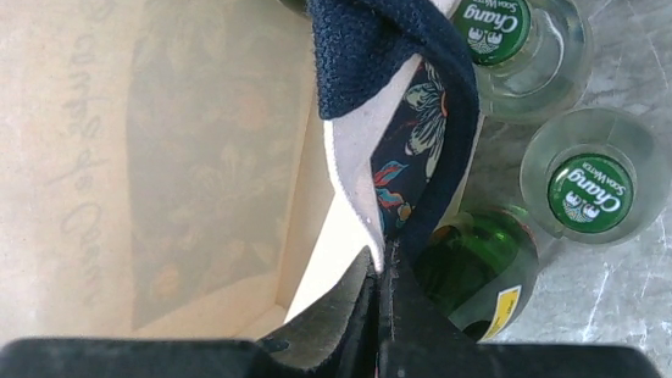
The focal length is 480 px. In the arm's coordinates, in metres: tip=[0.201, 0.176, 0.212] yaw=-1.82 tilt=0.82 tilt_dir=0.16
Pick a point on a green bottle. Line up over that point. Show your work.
Green bottle: pixel (478, 267)
Spot straight below the gripper: (425, 234)
Error right in the picture ≈ 0.004 m
Error up in the picture ≈ -0.029 m
Picture right, in the arm's axes = (cos(yaw), sin(yaw)) = (cos(-1.82), sin(-1.82)) = (-0.247, -0.969)
Picture up, in the arm's axes = (-sin(yaw), cos(yaw)) = (0.969, -0.247)
Move = error right * picture right + error up * picture up = 0.004 * (-0.247, -0.969) + (-0.029) * (0.969, -0.247) = (-0.029, 0.003) m
New position = tip + move = (0.201, 0.176) + (-0.029, 0.003) = (0.172, 0.179) m
Length of the move = sqrt((-0.029)^2 + 0.003^2) = 0.029 m
Lined up to begin with (within 0.02 m)? 0.029 >= 0.02, so no
